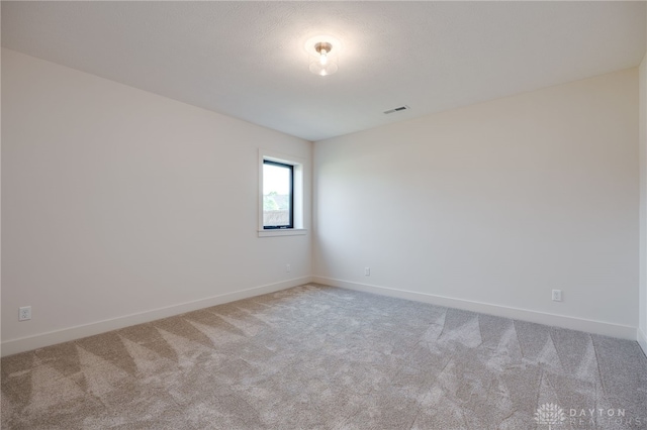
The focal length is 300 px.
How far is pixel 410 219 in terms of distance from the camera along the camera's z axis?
13.5ft

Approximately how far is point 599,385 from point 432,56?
2672mm

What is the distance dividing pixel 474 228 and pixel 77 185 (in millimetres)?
4176

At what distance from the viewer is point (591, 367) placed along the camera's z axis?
221 cm

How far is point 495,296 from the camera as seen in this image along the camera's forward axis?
3.43 metres

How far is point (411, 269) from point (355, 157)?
1872 millimetres

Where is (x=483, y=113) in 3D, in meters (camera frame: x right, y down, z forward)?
(1.87, -1.19, 3.52)

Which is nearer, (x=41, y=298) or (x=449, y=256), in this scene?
(x=41, y=298)

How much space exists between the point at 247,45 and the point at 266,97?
0.99 meters

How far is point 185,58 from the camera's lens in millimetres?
2547

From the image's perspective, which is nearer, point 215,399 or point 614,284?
point 215,399

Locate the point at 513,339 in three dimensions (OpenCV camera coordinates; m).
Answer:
(1.72, 1.13, 2.73)

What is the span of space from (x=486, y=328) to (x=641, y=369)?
1065mm

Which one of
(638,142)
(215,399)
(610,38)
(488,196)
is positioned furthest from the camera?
(488,196)

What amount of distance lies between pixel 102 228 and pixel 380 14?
3.06 m

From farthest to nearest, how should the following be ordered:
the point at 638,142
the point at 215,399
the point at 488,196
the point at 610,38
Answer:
the point at 488,196 > the point at 638,142 > the point at 610,38 > the point at 215,399

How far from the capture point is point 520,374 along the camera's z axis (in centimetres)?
211

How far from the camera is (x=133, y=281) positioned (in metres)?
3.13

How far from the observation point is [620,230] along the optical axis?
9.13 feet

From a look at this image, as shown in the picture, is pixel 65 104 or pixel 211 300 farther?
pixel 211 300

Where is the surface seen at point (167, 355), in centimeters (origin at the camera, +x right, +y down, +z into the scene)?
(-125, 113, 241)

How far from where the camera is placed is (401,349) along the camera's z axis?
253 cm

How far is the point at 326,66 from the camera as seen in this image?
2465 mm
